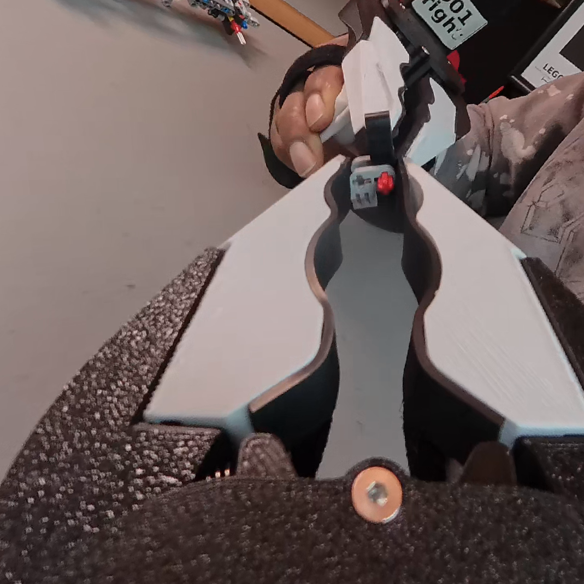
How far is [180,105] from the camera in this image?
336 millimetres

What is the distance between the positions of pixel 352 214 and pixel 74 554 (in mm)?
332

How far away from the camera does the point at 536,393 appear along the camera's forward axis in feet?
0.21

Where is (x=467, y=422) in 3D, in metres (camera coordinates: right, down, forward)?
(0.028, 0.019, 0.068)

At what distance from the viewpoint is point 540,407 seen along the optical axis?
64 millimetres

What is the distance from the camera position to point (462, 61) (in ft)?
3.48

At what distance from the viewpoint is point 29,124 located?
0.819ft

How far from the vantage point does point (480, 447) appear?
61mm

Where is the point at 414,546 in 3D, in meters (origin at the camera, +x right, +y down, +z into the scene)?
(0.014, 0.026, 0.052)

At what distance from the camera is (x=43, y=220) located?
0.22 meters

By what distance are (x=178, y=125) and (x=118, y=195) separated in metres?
0.10

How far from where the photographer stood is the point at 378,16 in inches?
7.69

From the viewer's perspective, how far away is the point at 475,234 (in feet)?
0.31

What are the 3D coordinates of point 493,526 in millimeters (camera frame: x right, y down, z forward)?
(23, 25, 51)
